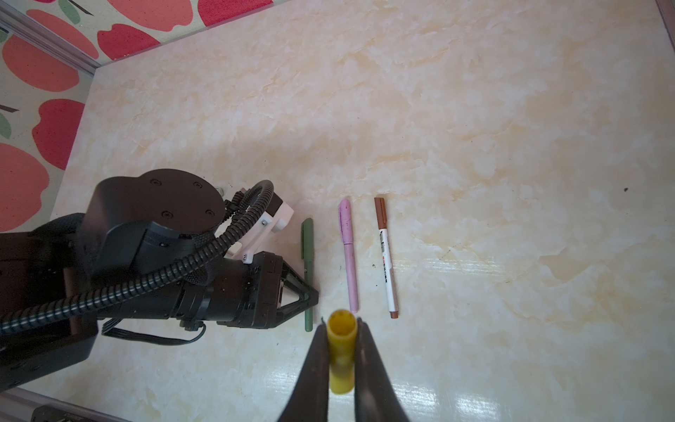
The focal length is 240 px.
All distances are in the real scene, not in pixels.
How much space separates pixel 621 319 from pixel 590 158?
0.510 feet

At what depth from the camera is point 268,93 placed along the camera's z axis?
1.422 ft

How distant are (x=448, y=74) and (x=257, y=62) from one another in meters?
0.351

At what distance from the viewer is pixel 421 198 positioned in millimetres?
307

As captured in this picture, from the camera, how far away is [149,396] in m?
0.362

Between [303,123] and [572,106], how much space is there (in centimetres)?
35.6

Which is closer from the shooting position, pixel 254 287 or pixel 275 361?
pixel 254 287

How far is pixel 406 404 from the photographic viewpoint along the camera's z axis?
26.2 cm

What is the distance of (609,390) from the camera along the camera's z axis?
0.217 meters

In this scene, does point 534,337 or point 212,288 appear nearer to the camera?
point 212,288

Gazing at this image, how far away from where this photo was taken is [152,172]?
0.546 ft

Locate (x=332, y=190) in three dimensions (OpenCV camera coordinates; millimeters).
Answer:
(-13, -14, 349)

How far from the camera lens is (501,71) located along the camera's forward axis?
12.34 inches

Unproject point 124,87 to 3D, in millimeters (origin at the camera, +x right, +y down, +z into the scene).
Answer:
(-541, -265, 586)

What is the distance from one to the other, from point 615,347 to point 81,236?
1.462ft

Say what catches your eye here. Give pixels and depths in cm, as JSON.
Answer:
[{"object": "pink pen", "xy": [349, 256], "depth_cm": 30.9}, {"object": "table", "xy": [475, 127], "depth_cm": 30.7}, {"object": "yellow pen cap", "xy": [341, 351], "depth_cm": 8.2}]

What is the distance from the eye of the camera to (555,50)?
11.77 inches
